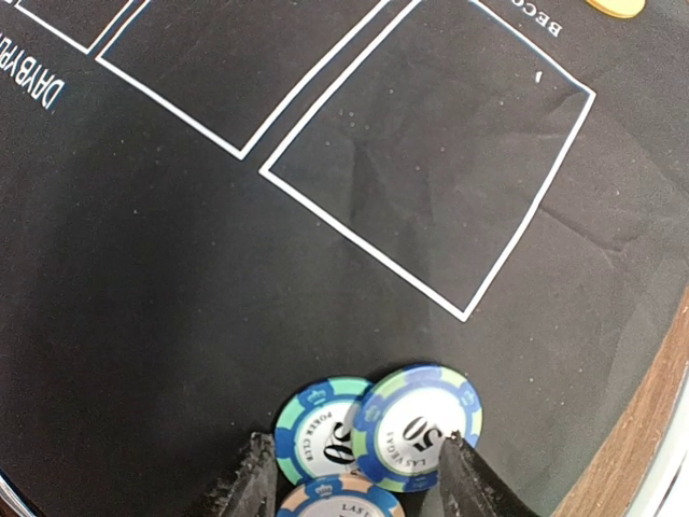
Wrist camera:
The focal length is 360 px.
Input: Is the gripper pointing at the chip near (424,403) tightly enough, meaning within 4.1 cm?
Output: yes
